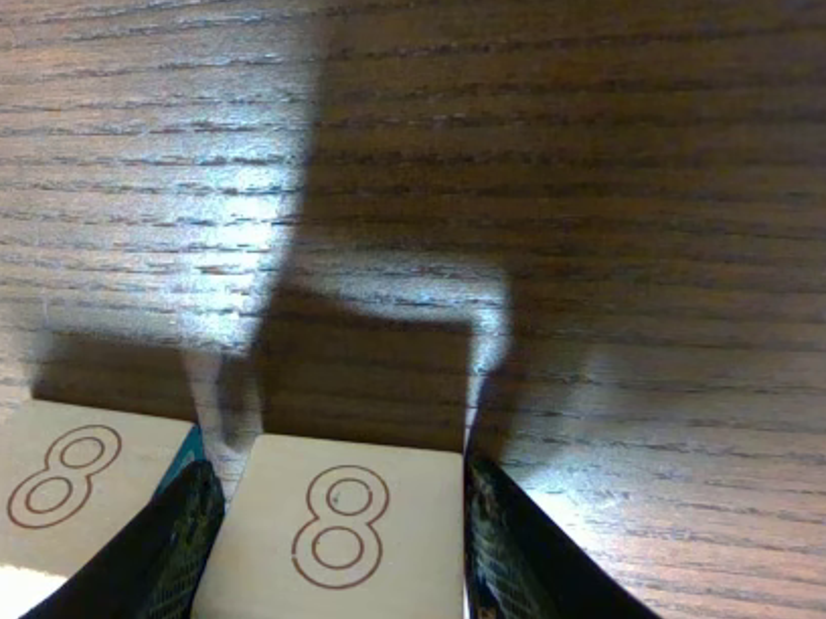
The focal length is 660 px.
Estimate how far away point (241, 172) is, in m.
0.079
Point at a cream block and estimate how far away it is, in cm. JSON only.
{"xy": [333, 565], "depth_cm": 7.7}
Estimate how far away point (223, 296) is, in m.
0.089
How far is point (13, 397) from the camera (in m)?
0.108
